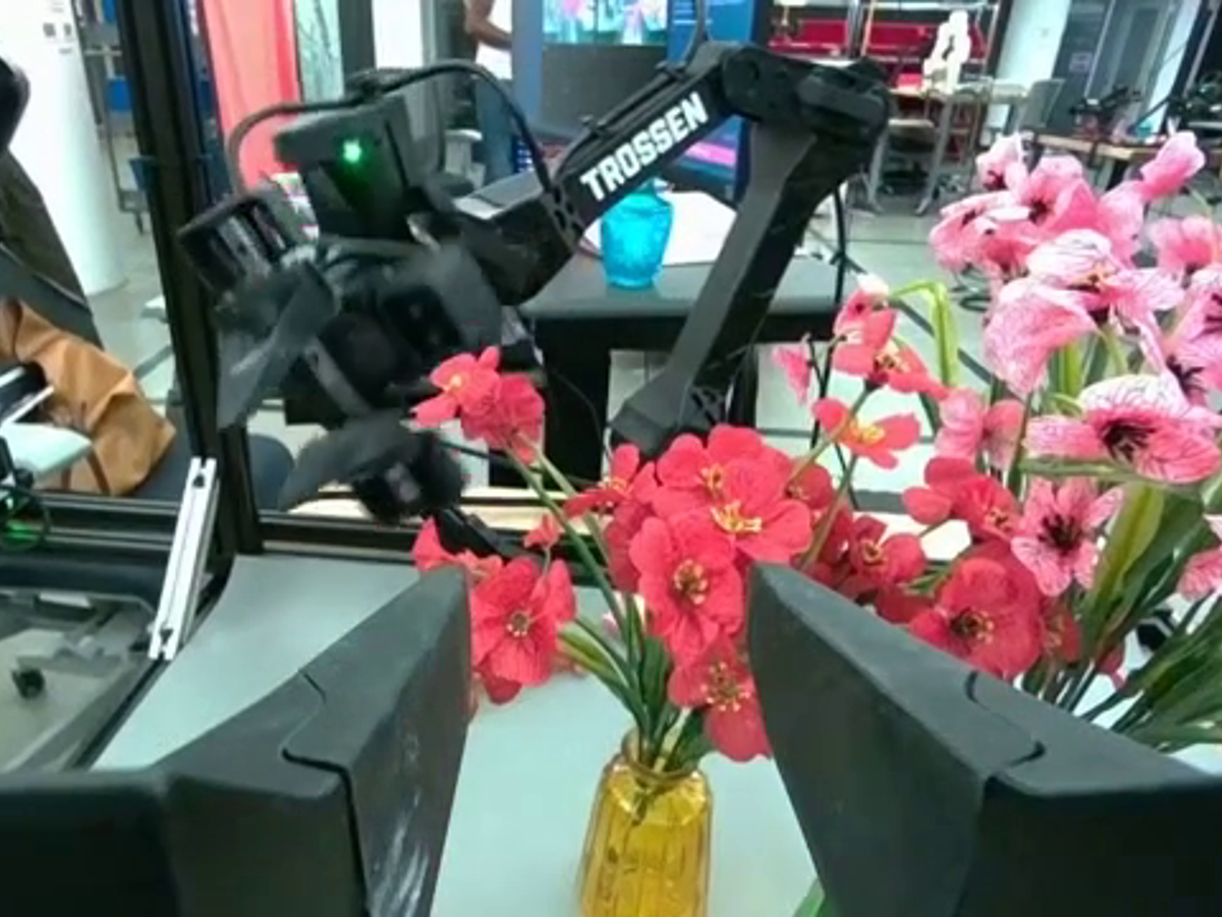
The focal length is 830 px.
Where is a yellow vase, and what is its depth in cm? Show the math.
Position in the image: (642, 869)
Edges: (589, 825), (708, 831)
Size in the image = √((708 - 589)² + (831 - 825)²) = 119 px
Real size ≈ 5.7 cm
Depth = focal length · real size / size in the image = 830 · 5.7 / 119 = 39.8 cm
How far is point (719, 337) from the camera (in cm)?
58.2
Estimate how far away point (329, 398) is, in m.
0.41
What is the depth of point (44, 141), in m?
3.56
